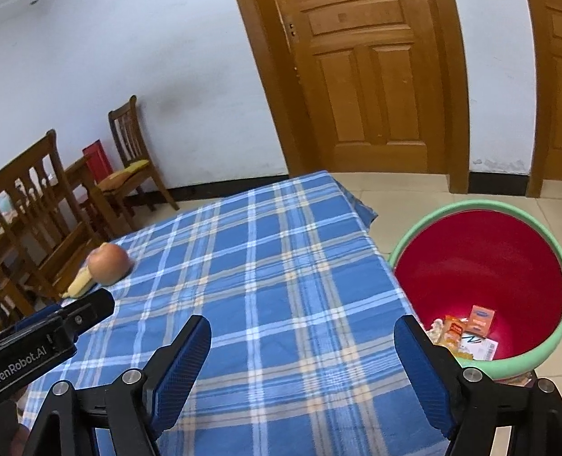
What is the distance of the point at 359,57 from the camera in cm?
120.3

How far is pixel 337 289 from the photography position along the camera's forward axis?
27.1 centimetres

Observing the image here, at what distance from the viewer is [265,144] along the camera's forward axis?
1.521 m

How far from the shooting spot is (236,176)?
175.8 centimetres

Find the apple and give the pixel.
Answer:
[108,263]

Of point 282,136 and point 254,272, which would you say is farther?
point 282,136

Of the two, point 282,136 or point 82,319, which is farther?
point 282,136

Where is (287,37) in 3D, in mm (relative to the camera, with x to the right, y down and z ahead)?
(10, -1054, 1276)

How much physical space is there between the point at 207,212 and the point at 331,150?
1.279 meters

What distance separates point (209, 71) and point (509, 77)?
1.490 meters

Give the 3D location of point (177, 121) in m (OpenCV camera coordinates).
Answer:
(-0.676, -0.691, 1.637)

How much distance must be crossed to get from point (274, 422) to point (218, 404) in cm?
5.5

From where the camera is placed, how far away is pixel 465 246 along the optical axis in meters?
0.345

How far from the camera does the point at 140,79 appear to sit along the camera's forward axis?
1.506 meters

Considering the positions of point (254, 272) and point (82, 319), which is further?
point (254, 272)

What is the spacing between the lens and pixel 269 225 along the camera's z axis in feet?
1.330

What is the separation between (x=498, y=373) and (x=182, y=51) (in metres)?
1.785

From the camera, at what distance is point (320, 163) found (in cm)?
169.5
